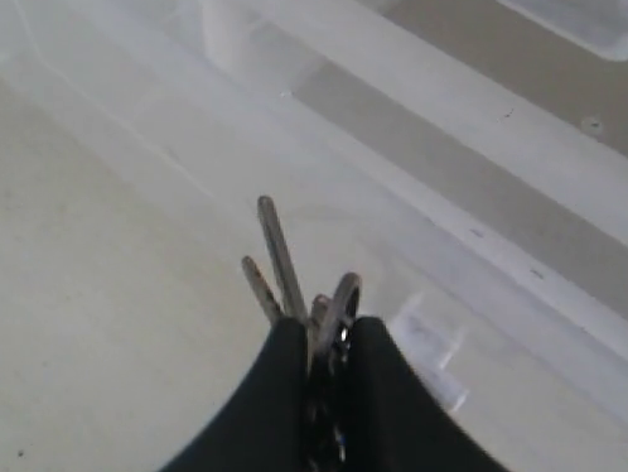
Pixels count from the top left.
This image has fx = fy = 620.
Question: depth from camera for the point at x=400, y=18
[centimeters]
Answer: 34.0

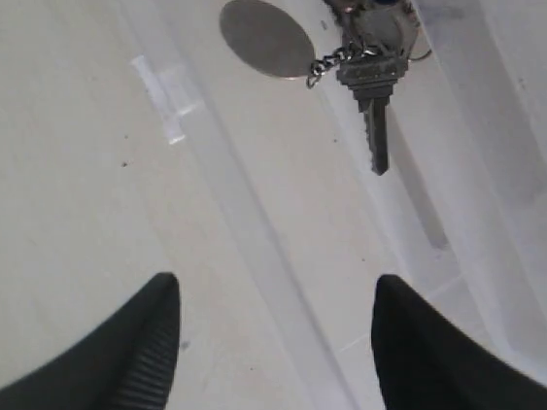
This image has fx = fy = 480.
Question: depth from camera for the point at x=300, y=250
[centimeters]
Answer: 26.9

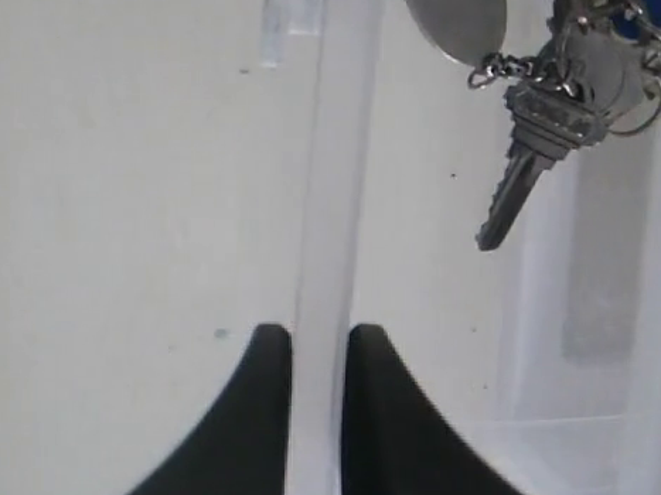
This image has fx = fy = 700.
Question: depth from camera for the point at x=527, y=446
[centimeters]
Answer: 31.9

